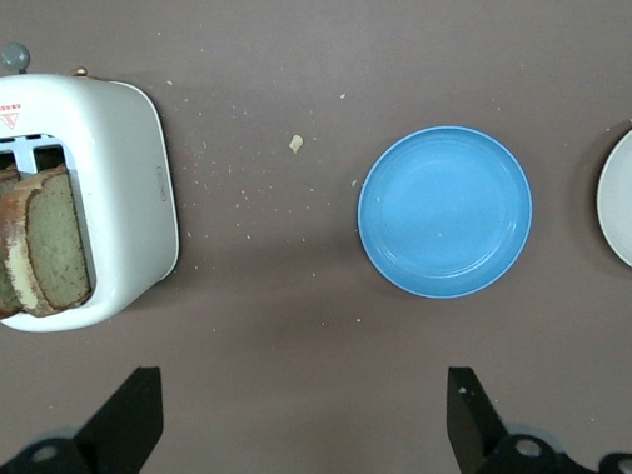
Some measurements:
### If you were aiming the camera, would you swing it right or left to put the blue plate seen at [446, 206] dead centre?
Right

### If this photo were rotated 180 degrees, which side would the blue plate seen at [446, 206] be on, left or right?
Left

